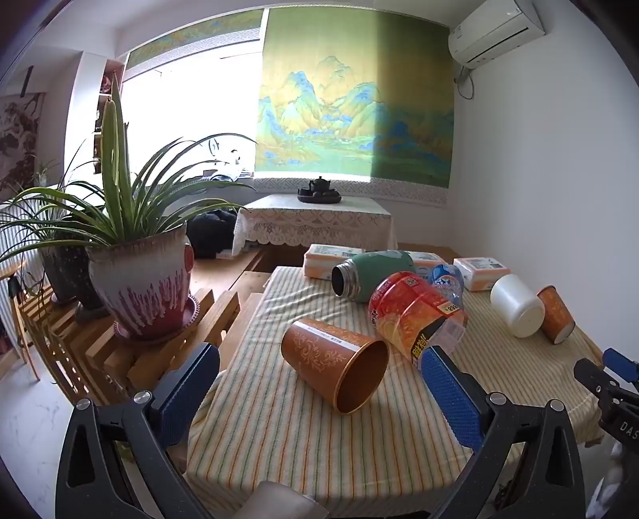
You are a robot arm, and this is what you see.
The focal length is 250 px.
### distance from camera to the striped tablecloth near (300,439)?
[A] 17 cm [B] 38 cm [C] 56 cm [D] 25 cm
[A] 17 cm

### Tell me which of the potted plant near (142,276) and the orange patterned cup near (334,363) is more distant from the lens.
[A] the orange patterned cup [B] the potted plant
[B] the potted plant

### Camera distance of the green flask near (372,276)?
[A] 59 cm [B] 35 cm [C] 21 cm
[B] 35 cm

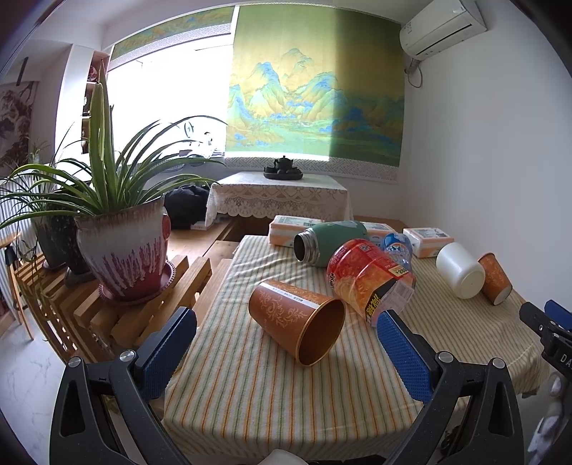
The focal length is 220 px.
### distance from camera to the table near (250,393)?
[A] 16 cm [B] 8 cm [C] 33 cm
[A] 16 cm

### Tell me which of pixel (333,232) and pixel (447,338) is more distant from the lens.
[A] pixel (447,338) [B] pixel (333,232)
[B] pixel (333,232)

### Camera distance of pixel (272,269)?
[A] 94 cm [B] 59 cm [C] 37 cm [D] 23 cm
[C] 37 cm

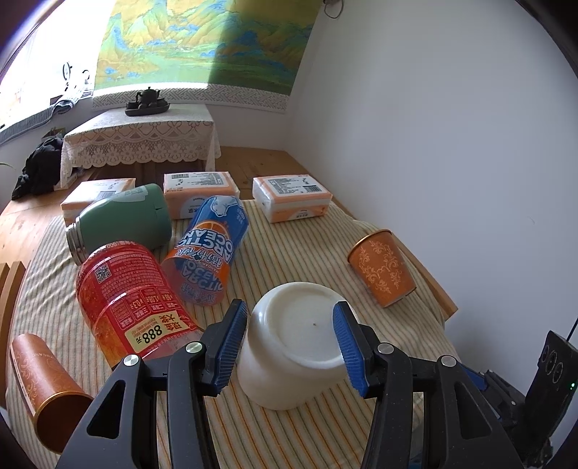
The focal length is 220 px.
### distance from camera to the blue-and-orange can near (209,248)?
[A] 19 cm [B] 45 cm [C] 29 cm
[A] 19 cm

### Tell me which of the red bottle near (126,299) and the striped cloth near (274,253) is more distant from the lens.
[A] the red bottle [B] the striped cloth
[B] the striped cloth

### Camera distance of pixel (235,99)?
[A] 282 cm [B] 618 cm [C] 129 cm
[C] 129 cm

